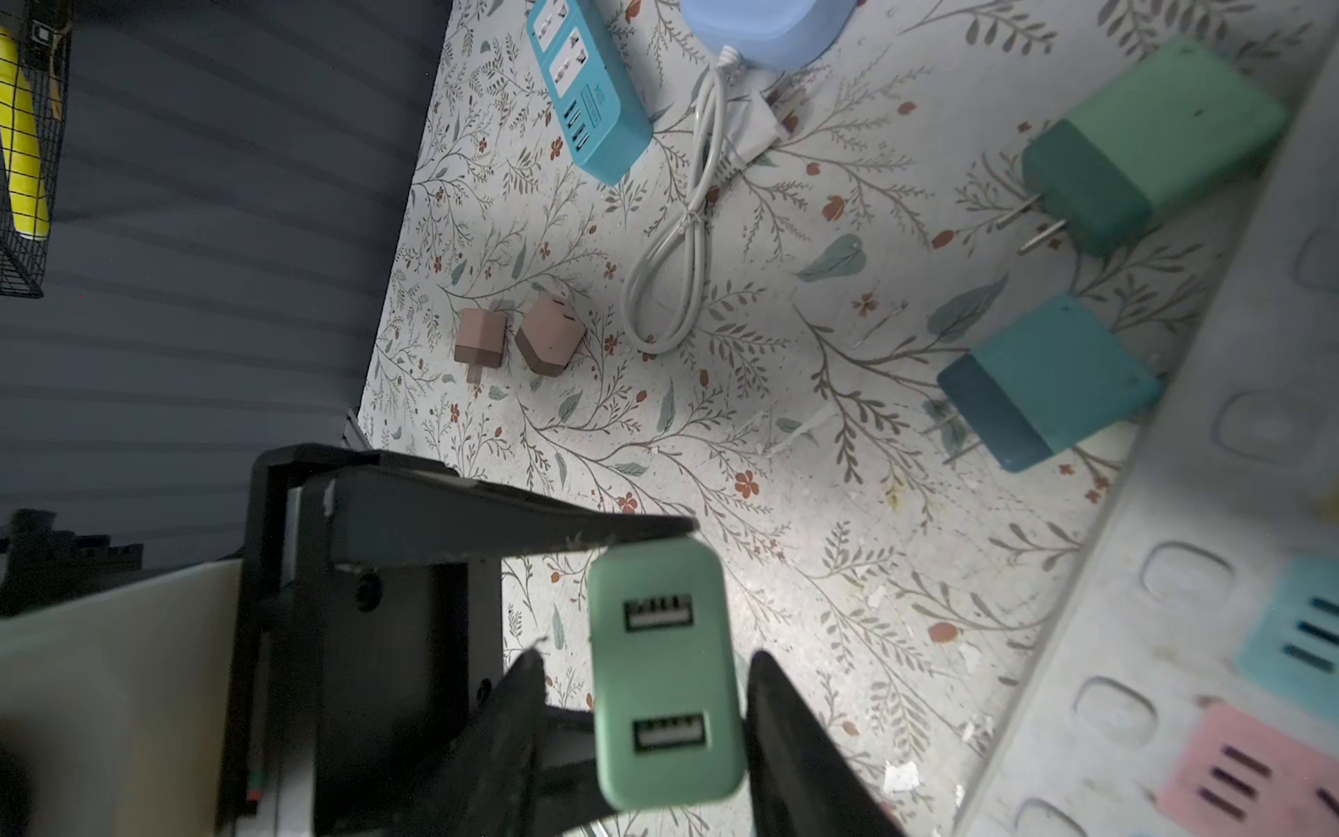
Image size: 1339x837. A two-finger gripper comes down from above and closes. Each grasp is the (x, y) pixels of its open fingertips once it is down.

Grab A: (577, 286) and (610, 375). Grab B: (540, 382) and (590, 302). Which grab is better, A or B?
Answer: B

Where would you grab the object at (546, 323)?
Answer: [[555, 393], [574, 282]]

